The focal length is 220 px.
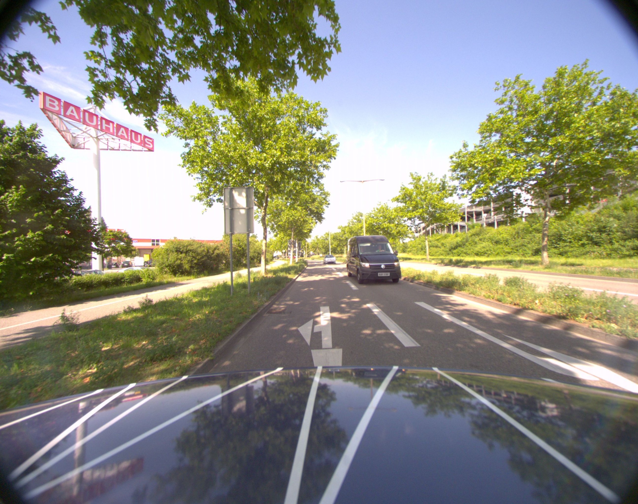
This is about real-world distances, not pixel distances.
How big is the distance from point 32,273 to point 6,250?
38.0 inches

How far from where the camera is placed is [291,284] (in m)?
12.3

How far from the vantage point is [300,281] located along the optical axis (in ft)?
46.5

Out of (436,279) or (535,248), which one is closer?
(436,279)

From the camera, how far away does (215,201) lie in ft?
48.4

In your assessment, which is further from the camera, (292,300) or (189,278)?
(189,278)

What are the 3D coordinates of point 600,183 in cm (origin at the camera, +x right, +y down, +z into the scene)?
(1565, -394, 1251)

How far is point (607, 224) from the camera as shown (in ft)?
70.9

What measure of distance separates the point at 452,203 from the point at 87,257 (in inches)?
1397

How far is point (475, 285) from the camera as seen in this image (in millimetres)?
8123

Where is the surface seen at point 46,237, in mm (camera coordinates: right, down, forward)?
(-9699, -610, 7935)

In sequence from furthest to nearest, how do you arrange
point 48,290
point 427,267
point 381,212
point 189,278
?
1. point 381,212
2. point 427,267
3. point 189,278
4. point 48,290

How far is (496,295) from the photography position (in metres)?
6.61

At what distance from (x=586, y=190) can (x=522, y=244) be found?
19240 mm

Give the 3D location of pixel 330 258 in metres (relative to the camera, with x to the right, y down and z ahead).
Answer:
(1.71, 0.73, 38.75)

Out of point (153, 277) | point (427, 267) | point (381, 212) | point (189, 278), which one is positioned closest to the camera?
point (153, 277)

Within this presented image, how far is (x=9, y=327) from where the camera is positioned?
592cm

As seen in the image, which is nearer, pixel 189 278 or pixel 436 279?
pixel 436 279

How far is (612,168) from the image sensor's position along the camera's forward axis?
1149 cm

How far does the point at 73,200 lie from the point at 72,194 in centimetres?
133

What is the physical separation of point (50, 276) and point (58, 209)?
7.94 ft

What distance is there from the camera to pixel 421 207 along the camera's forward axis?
92.0 ft

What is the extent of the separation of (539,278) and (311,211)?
77.8 feet
